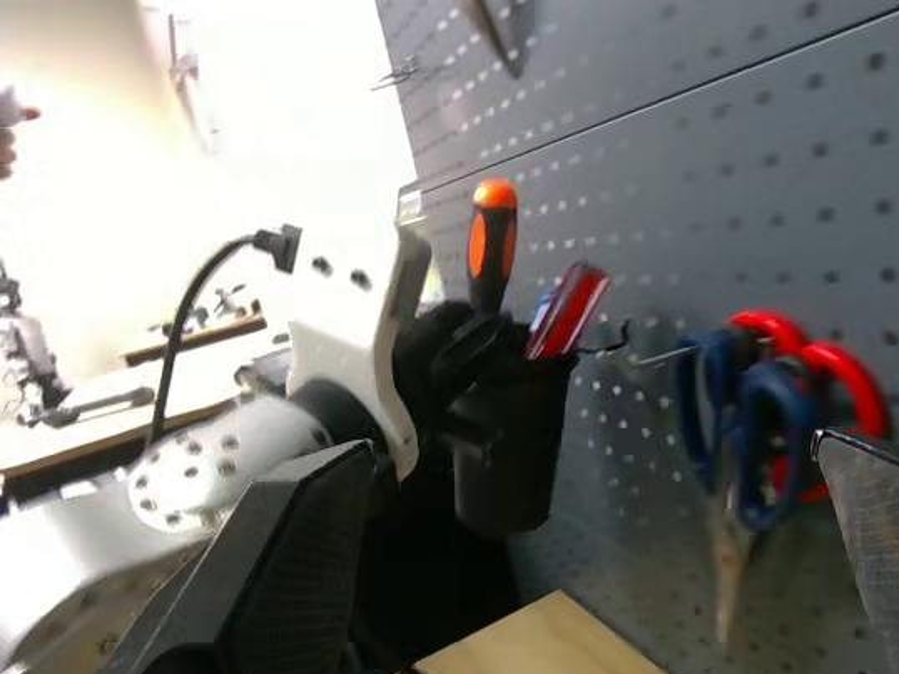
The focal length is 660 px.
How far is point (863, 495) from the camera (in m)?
0.093
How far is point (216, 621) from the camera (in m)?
0.063
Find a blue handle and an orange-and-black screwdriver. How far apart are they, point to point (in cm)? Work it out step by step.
Blue handle: at (771, 388), depth: about 26.7 cm
Orange-and-black screwdriver: at (492, 241), depth: about 30.3 cm
Gap across the image: about 13.6 cm
Depth gap = 30.3 - 26.7 = 3.6 cm
Total distance = sqrt(gap across the image^2 + depth gap^2) = sqrt(13.6^2 + 3.6^2) = 14.1 cm
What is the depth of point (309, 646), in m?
0.079
